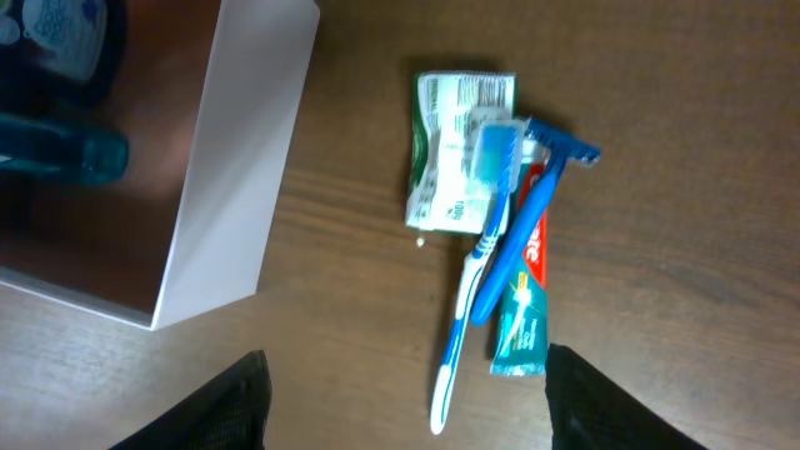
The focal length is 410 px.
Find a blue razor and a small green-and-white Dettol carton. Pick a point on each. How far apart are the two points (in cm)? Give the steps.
Blue razor: pixel (568, 149), depth ≈ 21.1 cm
Small green-and-white Dettol carton: pixel (463, 99), depth ≈ 21.9 cm
Gap in the image plane ≈ 6.1 cm
Depth gap = 21.9 − 21.1 = 0.8 cm
Distance = √(gap in the image plane² + depth gap²) = √(6.1² + 0.8²) = 6.2 cm
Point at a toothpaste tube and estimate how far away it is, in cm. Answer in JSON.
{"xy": [520, 356], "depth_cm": 23.3}
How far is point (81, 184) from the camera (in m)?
0.292
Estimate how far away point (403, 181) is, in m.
0.255
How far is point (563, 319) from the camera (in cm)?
24.0
